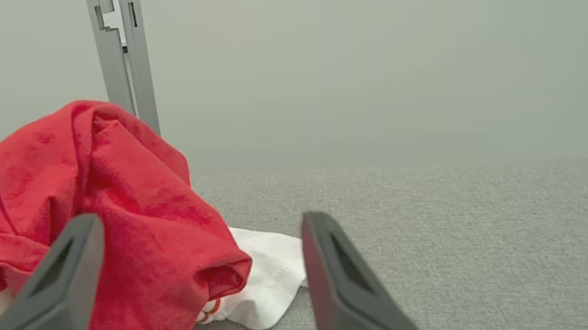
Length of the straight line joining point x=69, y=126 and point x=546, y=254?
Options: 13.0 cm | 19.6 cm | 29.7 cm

29.7 cm

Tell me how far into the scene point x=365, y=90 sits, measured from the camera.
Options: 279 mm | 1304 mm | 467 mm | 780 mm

780 mm

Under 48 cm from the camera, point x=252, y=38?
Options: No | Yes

No

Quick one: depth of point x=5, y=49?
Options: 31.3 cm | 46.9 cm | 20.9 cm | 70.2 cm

70.2 cm

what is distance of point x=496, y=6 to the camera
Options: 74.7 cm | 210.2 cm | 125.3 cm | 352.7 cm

74.7 cm

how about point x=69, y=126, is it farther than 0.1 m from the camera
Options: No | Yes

Yes

